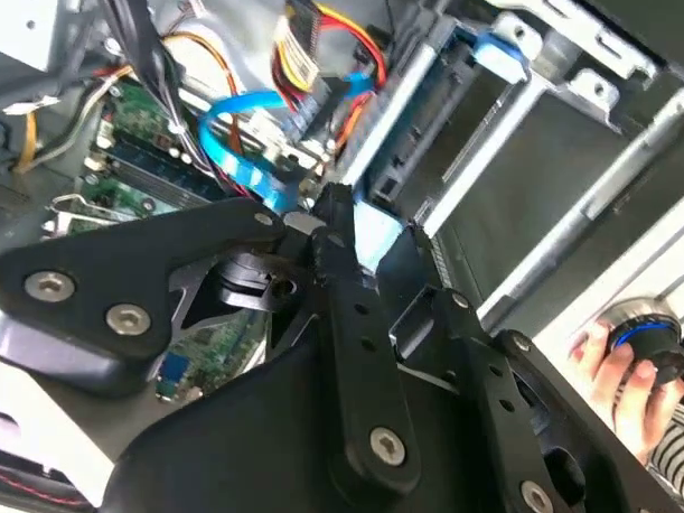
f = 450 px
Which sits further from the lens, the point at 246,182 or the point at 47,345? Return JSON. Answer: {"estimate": "point at 246,182"}
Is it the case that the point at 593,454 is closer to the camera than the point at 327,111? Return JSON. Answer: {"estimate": true}
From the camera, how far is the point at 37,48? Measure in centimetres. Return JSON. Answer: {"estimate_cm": 14.8}
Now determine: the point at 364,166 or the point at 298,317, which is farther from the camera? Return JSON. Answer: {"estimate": "point at 364,166"}
